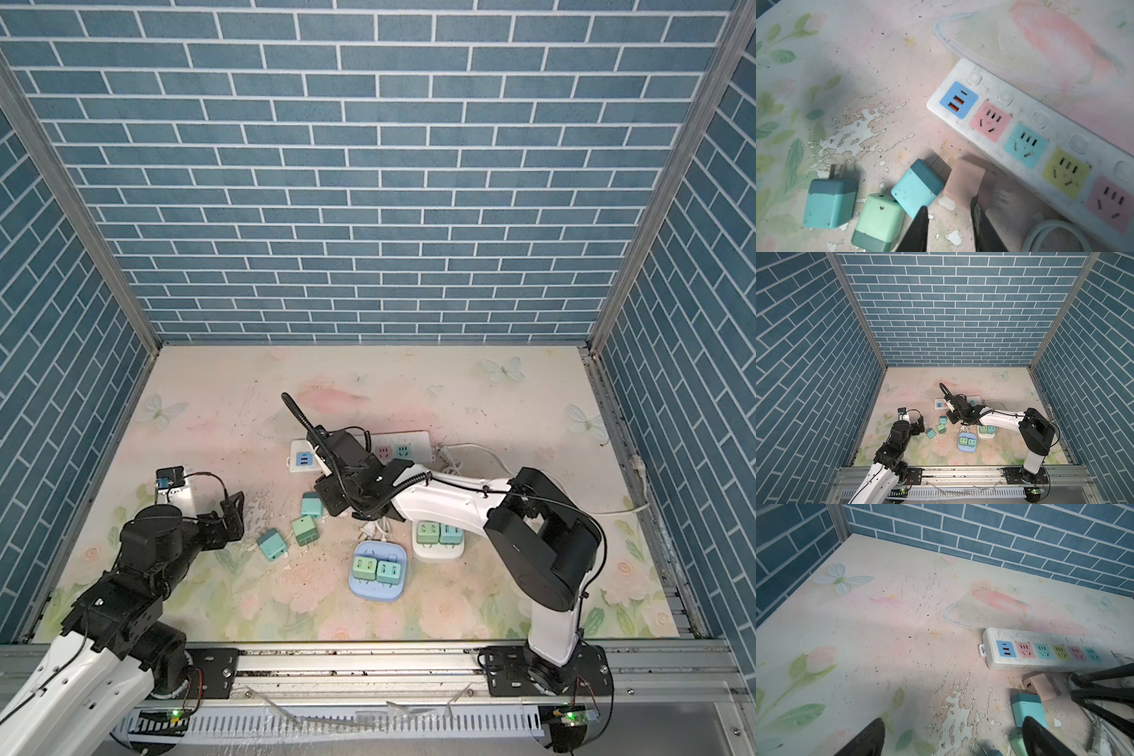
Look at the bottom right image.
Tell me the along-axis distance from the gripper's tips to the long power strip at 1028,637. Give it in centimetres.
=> Around 21.1 centimetres forward.
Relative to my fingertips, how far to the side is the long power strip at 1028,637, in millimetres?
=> From here, 163 millimetres to the right.
